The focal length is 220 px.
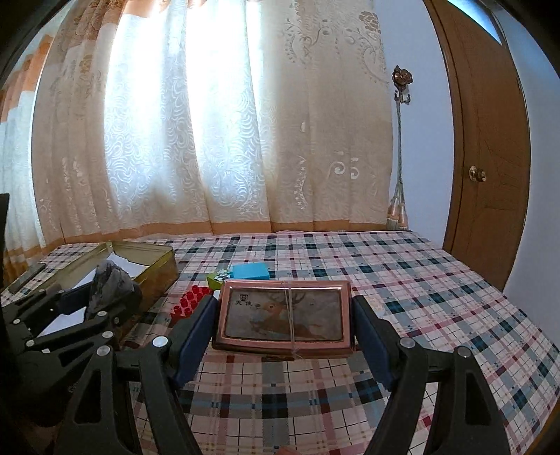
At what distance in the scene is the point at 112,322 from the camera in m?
0.106

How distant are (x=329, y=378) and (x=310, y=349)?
108 mm

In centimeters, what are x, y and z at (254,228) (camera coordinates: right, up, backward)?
(-6.7, 3.1, -51.4)

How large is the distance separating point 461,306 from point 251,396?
1.010ft

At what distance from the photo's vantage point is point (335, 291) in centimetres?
11.0

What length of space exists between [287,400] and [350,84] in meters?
0.559

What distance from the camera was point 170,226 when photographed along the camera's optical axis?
1.662 ft

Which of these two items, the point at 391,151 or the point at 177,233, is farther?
the point at 177,233

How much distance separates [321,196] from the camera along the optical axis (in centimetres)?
49.4

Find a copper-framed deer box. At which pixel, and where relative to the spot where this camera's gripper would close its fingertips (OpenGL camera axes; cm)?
[284, 315], offset (0.0, -0.1, 2.4)

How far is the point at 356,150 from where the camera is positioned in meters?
0.444

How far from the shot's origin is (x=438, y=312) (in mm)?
227

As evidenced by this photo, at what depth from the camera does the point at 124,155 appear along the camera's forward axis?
40.6 centimetres

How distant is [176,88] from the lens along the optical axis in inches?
13.56

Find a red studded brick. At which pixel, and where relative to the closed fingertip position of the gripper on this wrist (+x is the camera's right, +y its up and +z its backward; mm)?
[189, 303], offset (-118, -42, -117)

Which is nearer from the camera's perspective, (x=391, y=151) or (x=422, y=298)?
(x=422, y=298)

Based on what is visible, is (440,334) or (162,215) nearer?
(440,334)

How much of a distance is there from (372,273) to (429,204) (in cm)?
44.7

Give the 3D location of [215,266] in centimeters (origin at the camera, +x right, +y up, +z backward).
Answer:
(-12.0, -4.6, -37.2)
